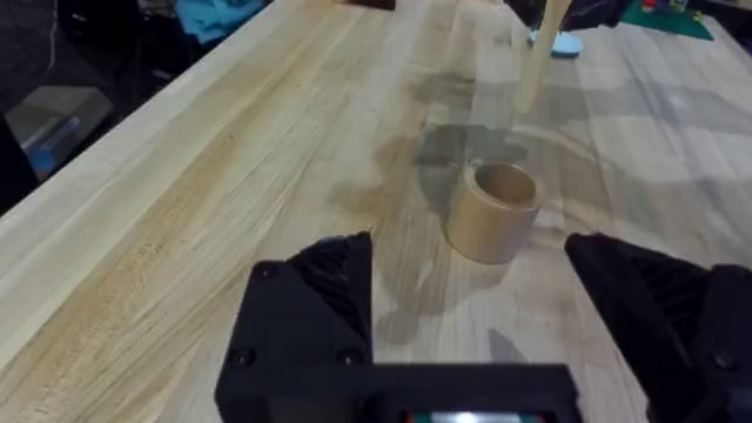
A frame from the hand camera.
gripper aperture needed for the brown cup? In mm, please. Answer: ~57 millimetres
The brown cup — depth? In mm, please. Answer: ~286 millimetres
